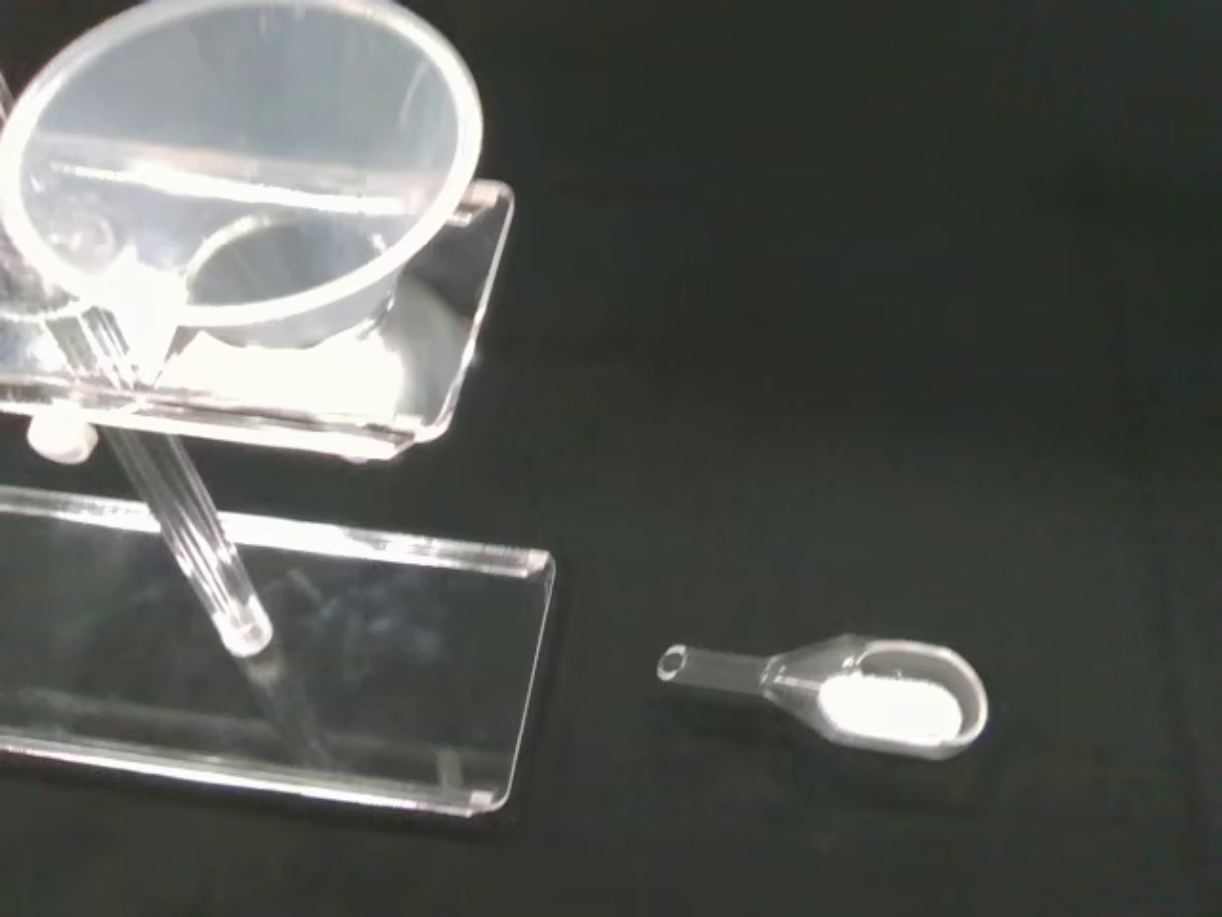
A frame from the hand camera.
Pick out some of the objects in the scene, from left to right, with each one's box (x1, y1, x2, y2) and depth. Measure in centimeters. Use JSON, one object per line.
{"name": "clear plastic cup", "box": [0, 0, 481, 346], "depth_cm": 25.9}
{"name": "clear acrylic stand", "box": [0, 181, 554, 818], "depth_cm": 40.6}
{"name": "clear glass tube", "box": [50, 309, 273, 657], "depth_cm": 32.0}
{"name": "clear plastic scoop", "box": [657, 634, 987, 760], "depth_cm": 38.5}
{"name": "clear glass tube", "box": [659, 646, 769, 695], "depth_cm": 39.1}

